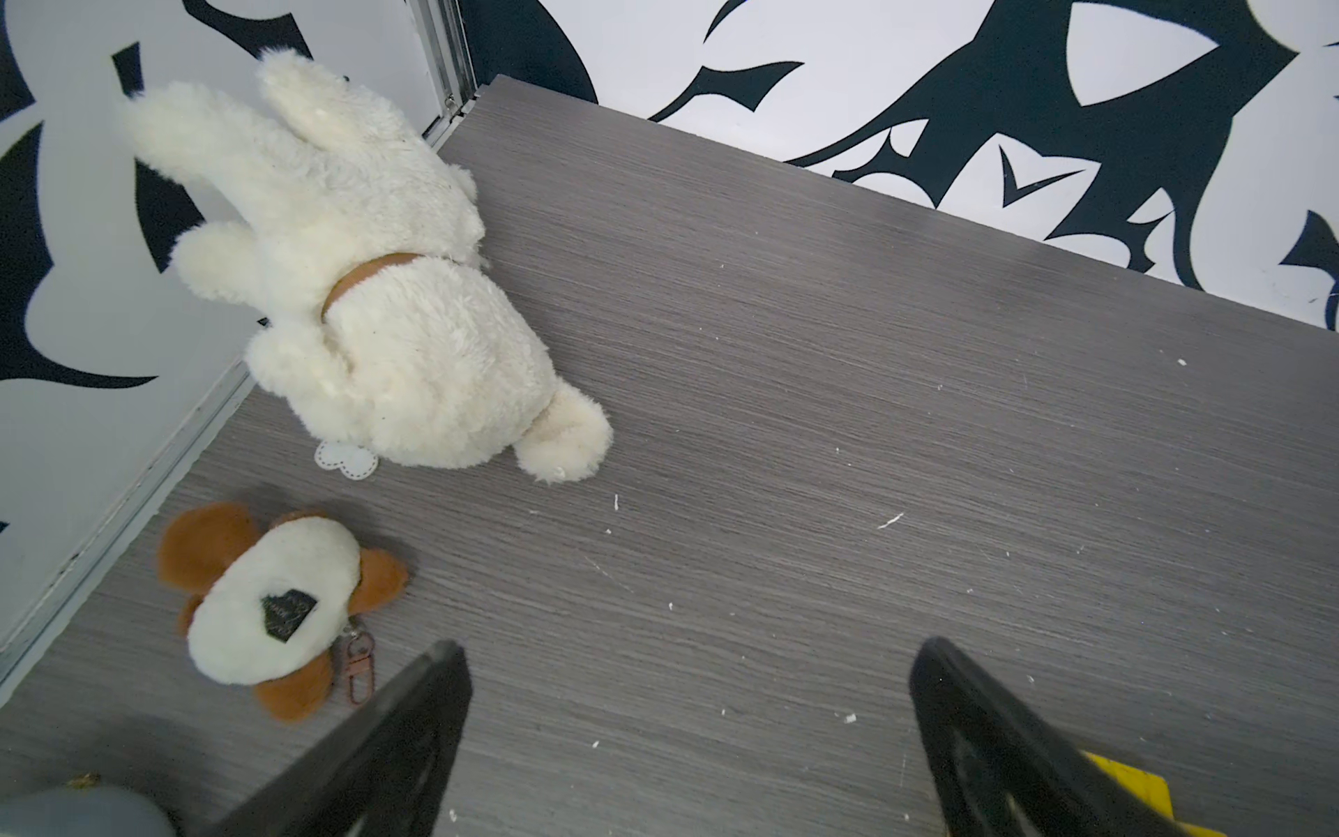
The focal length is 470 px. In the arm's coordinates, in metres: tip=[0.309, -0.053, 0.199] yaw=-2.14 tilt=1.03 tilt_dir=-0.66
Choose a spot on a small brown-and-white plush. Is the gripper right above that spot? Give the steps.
Small brown-and-white plush: at (276, 588)
Spot straight below the gripper: (624, 697)
Error right in the picture ≈ -0.172 m
Error up in the picture ≈ 0.042 m
Picture right, in the arm's axes = (cos(yaw), sin(yaw)) = (cos(-2.14), sin(-2.14)) = (-0.539, -0.842)
Picture up, in the arm's axes = (-sin(yaw), cos(yaw)) = (0.842, -0.539)
Move = error right · picture right + error up · picture up = -0.172 · (-0.539, -0.842) + 0.042 · (0.842, -0.539) = (0.128, 0.122) m
Target = tip + move = (0.309, -0.053) + (0.128, 0.122) = (0.437, 0.069) m
Distance to move = √(0.128² + 0.122²) = 0.177 m
Lined up (within 0.02 m)? 0.177 ≥ 0.02, so no
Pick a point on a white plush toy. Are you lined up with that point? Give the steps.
White plush toy: at (397, 350)
Spot straight below the gripper: (624, 697)
Error right in the picture ≈ -0.120 m
Error up in the picture ≈ 0.130 m
Picture right, in the arm's axes = (cos(yaw), sin(yaw)) = (cos(-2.14), sin(-2.14)) = (-0.539, -0.842)
Picture up, in the arm's axes = (-sin(yaw), cos(yaw)) = (0.842, -0.539)
Move = error right · picture right + error up · picture up = -0.120 · (-0.539, -0.842) + 0.130 · (0.842, -0.539) = (0.174, 0.031) m
Target = tip + move = (0.309, -0.053) + (0.174, 0.031) = (0.483, -0.022) m
Distance to move = √(0.174² + 0.031²) = 0.177 m
Lined up (within 0.02 m)? 0.177 ≥ 0.02, so no
